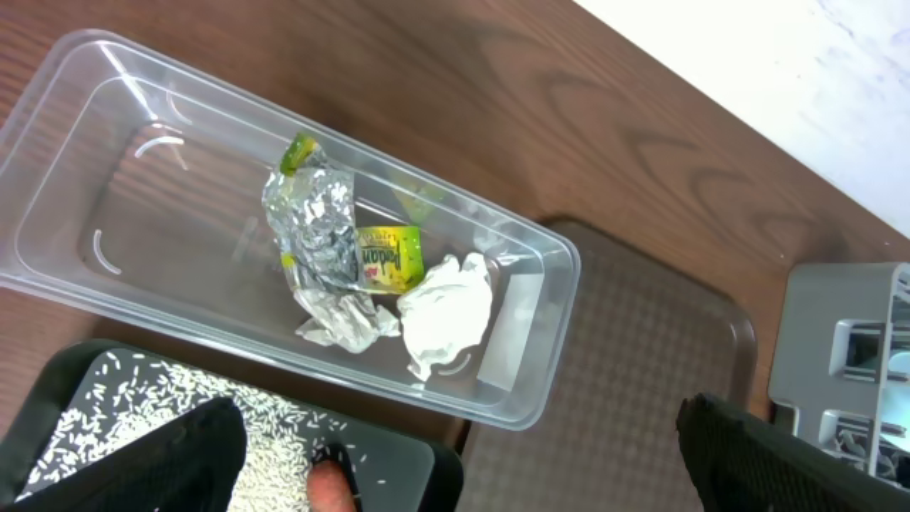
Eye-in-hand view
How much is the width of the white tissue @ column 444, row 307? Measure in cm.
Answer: Just about 6.0cm.
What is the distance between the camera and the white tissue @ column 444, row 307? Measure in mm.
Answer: The white tissue @ column 444, row 307 sits about 352mm away.
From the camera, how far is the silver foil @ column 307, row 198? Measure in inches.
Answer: It's roughly 10.8in from the lens.
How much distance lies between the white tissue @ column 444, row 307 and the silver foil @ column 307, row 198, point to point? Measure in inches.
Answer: Just about 5.2in.
